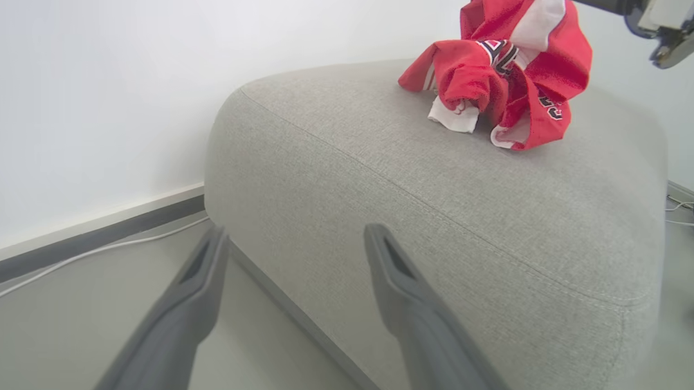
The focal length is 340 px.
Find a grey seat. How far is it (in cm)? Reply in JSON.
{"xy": [413, 175], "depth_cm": 33.8}
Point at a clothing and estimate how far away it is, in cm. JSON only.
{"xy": [510, 63], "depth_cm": 35.7}
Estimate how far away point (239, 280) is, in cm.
63.6
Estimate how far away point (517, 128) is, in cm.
36.6
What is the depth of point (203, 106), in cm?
64.1
